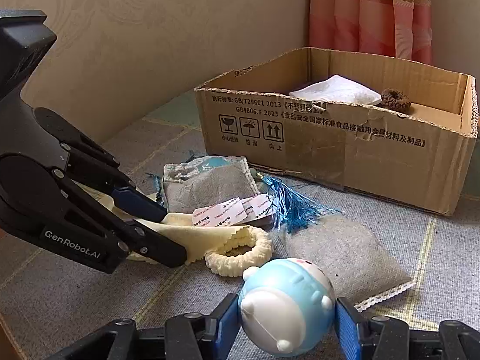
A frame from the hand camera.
Which should a helper touch first if told to work through the objects from left to right in this photo, the blue-and-white round toy or the grey pouch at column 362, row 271? Answer in JSON.
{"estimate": "the blue-and-white round toy"}
Which direction, right or left, in the image should the blue tassel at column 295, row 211 be carried to place it onto the brown scrunchie? Answer in JSON.
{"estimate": "right"}
If the photo were rotated 180 degrees, which side of the brown scrunchie would the blue tassel be on, right or left? Answer in JSON.
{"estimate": "right"}
Poking the grey pouch so it drifts away from the blue-and-white round toy: right or left side, as the camera sees it? Answer in JSON.
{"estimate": "left"}
A list sorted from nearest to farthest from the camera puts the brown scrunchie before the blue-and-white round toy. Is that order correct or wrong? Answer in JSON.
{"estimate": "wrong"}
